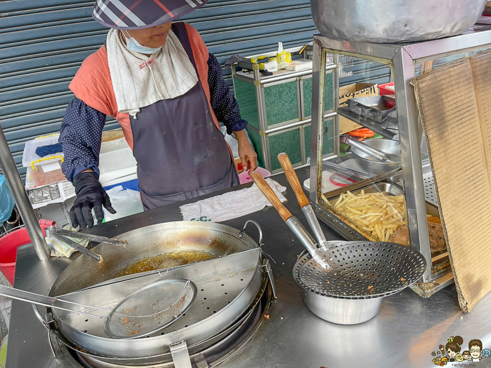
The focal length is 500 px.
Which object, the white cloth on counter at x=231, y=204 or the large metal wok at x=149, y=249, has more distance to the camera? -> the white cloth on counter
